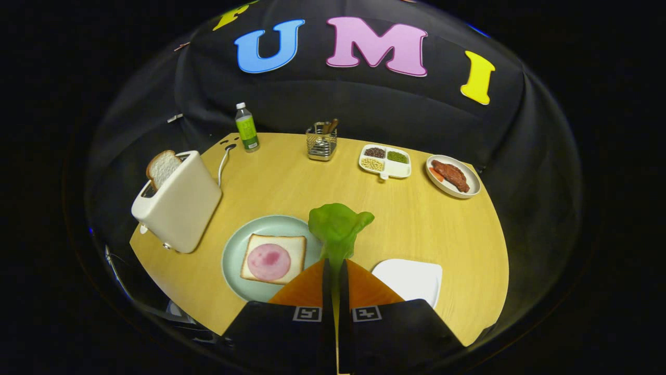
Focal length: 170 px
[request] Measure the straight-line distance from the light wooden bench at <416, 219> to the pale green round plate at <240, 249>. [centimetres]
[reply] 37.7 cm
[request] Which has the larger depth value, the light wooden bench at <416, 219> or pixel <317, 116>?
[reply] pixel <317, 116>
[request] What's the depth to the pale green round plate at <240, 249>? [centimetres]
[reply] 27.7 cm
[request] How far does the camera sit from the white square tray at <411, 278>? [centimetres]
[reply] 24.7 cm
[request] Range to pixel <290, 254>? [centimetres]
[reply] 26.8 cm
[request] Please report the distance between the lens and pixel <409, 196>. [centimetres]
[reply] 40.2 cm
